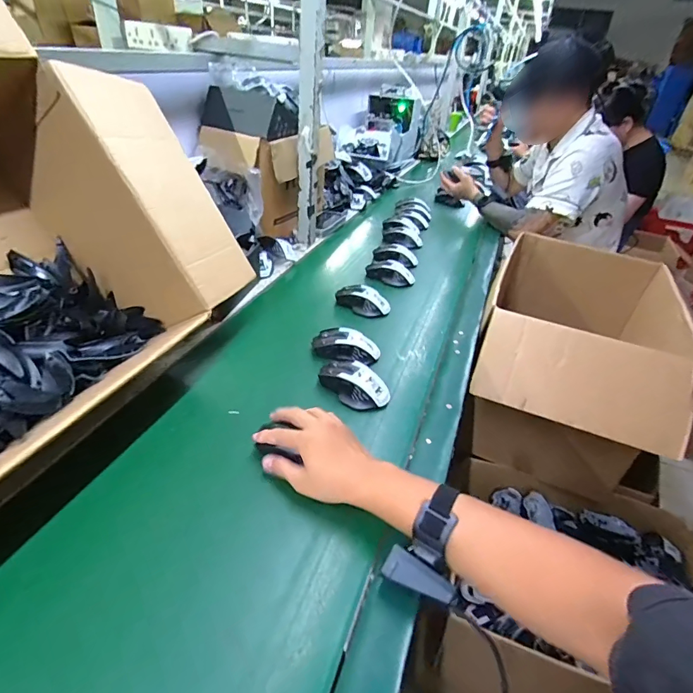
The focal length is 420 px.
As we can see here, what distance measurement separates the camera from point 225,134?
957 mm

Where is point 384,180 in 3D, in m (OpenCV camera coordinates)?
(0.150, -0.649, 1.626)

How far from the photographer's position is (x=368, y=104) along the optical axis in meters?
1.851

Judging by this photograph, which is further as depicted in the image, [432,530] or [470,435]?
[470,435]

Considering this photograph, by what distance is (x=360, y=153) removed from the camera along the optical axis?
5.428 ft

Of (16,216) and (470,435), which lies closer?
(16,216)

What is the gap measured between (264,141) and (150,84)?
0.936 ft

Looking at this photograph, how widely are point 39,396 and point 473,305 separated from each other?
798 mm

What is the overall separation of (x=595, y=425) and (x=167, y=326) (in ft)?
2.363

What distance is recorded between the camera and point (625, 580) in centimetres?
31.6

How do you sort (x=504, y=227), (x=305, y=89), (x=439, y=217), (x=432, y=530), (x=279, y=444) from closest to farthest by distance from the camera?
(x=432, y=530) < (x=279, y=444) < (x=305, y=89) < (x=504, y=227) < (x=439, y=217)

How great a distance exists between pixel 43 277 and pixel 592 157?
4.342 feet

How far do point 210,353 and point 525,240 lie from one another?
38.15 inches

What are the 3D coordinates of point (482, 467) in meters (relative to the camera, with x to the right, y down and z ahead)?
(0.325, 0.290, 0.996)

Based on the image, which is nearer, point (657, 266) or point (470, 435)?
point (470, 435)

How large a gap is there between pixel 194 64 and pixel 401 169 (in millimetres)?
1046

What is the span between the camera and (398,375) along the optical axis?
0.698 metres

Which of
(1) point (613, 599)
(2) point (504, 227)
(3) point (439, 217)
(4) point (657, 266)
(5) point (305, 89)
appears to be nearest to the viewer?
(1) point (613, 599)

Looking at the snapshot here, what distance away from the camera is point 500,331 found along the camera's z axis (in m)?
0.782

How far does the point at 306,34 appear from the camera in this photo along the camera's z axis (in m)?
0.851

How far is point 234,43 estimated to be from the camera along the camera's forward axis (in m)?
0.952

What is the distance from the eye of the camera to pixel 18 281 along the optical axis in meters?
0.581

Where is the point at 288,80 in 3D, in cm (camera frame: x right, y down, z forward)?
(-13.6, -61.7, 96.5)
